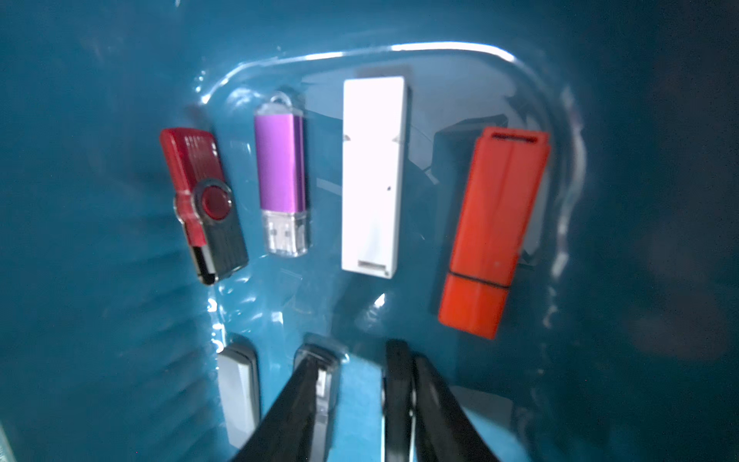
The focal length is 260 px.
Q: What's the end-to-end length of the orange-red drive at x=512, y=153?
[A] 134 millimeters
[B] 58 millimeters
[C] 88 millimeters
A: B
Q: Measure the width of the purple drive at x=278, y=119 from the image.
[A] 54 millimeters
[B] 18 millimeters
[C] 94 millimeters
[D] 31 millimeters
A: B
